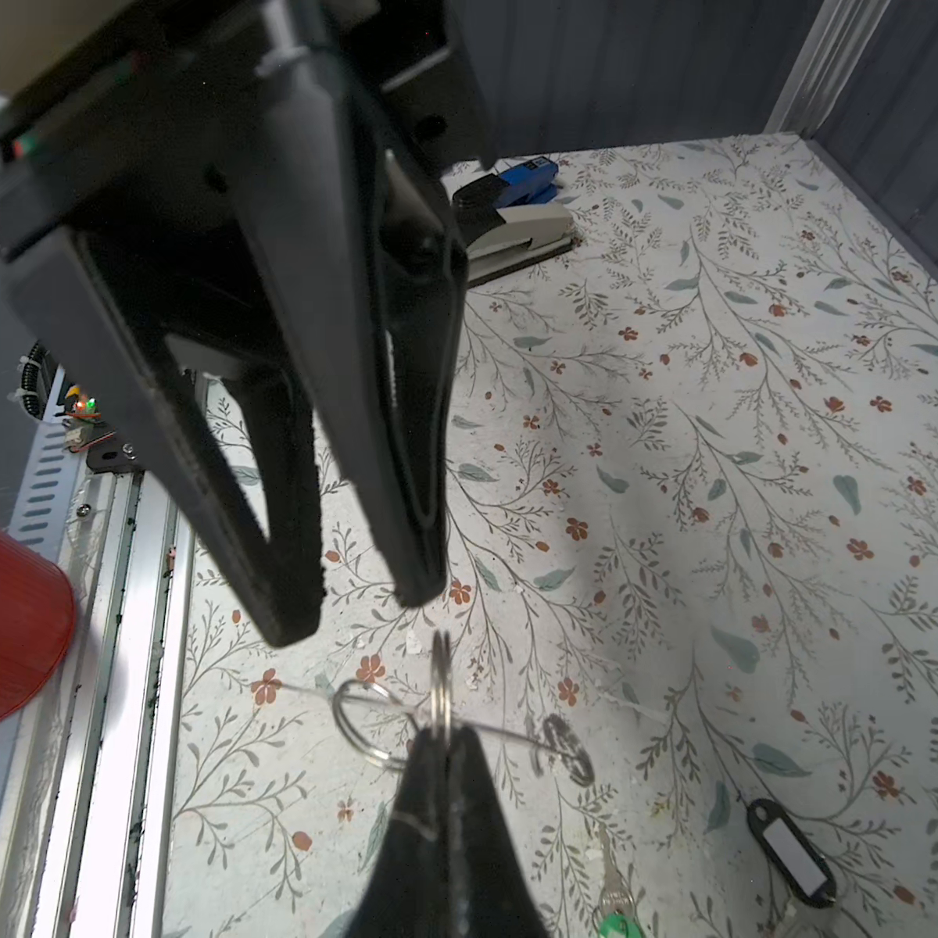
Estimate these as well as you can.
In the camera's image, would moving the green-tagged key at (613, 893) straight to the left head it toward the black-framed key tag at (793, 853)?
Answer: no
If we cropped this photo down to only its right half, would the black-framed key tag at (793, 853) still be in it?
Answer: yes
